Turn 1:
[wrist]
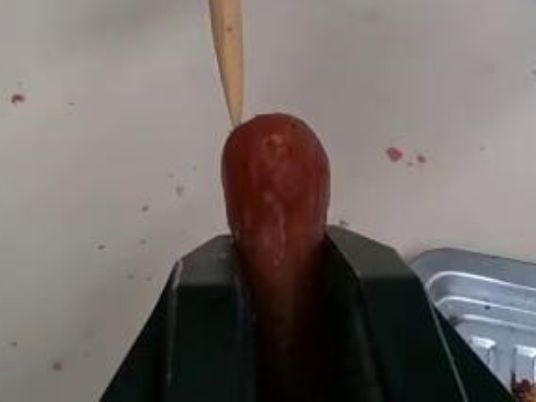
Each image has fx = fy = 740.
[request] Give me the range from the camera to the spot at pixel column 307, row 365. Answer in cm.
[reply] About 8.4 cm
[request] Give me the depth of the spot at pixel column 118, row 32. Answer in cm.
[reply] About 21.7 cm
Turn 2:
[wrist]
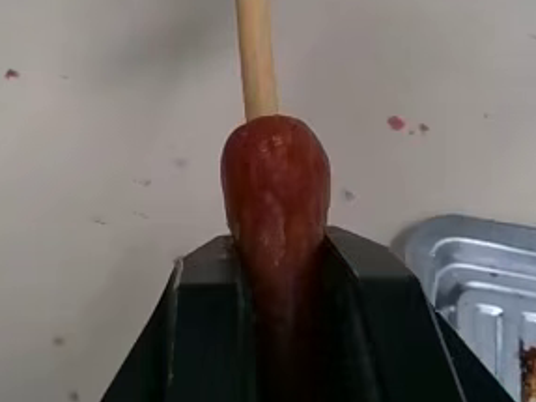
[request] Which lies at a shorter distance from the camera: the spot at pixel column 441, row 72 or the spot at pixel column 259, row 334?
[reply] The spot at pixel column 259, row 334
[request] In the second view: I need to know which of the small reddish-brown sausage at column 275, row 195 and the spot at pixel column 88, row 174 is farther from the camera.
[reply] The spot at pixel column 88, row 174
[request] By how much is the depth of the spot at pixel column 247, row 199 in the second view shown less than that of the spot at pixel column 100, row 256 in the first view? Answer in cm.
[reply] 9.7 cm
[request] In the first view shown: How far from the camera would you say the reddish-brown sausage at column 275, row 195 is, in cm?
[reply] About 8.6 cm
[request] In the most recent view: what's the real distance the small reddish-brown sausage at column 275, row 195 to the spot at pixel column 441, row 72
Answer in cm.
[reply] About 14.3 cm
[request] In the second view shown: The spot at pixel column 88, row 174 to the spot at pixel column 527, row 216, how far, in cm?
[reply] About 11.5 cm
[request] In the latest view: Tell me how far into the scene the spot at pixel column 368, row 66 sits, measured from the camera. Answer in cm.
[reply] About 21.3 cm
